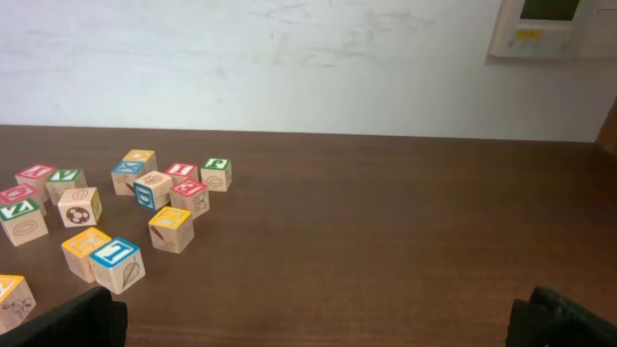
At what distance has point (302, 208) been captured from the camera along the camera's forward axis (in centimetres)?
43.3

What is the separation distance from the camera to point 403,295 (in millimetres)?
327

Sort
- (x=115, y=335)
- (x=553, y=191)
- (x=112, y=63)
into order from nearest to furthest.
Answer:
1. (x=115, y=335)
2. (x=553, y=191)
3. (x=112, y=63)

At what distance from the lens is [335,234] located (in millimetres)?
396

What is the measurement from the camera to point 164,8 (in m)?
0.522

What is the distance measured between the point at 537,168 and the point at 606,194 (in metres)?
0.089

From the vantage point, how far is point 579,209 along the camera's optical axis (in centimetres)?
47.0

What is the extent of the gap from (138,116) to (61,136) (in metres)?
0.119

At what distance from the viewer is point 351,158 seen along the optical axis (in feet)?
1.829

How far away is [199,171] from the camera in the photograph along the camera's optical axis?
49.1 centimetres

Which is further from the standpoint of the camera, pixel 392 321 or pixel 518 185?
pixel 518 185

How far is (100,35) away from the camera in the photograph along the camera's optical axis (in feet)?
1.752

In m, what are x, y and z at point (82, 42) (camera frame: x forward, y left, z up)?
(0.537, 0.336, 0.194)

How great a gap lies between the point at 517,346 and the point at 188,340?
0.245 m

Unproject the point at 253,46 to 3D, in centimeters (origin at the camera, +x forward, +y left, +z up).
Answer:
(55.5, 8.3, 19.1)

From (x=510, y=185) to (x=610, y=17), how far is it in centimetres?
30.3

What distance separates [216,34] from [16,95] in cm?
33.7

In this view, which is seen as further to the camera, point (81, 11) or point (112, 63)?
point (112, 63)

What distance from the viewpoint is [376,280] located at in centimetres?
34.0

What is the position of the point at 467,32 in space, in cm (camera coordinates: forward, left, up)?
(56.5, -24.0, 21.3)

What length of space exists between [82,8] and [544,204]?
681 mm

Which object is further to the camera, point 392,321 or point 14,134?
point 14,134

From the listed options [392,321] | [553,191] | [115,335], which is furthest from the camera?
[553,191]
